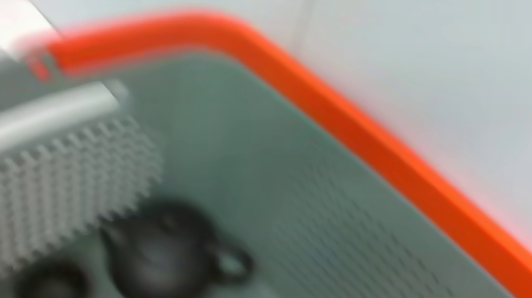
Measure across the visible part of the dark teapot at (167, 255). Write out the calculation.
True size ≈ 7.7 cm
Edges: (111, 279), (216, 235)
Size in pixels = √((216 - 111)² + (279 - 235)²) = 114 px
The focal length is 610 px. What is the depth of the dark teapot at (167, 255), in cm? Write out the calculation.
Distance from the camera = focal length · true size / size in pixels = 610 · 7.7 / 114 = 41.2 cm
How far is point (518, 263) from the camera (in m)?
0.317
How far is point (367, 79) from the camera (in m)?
0.375
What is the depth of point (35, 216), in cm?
39.6
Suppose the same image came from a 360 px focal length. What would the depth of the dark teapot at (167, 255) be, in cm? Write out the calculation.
Distance from the camera = focal length · true size / size in pixels = 360 · 7.7 / 114 = 24.3 cm
